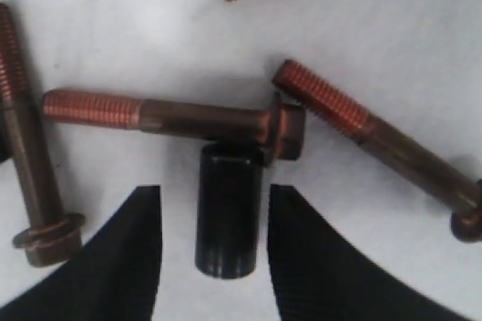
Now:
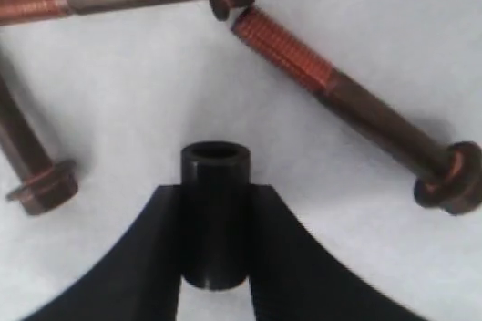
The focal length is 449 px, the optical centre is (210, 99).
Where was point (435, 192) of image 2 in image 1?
moved
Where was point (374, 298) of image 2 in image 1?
on the gripper
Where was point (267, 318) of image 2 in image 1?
on the gripper
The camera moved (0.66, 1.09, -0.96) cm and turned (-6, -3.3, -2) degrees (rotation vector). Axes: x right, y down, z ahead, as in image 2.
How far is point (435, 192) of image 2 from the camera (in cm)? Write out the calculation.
Same point in image 1: it moved, so can't triangulate
Depth ≈ 12.7 cm
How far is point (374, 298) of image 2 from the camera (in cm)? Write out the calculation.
Same point in image 1: it moves with the camera, so can't triangulate
Depth ≈ 6.9 cm
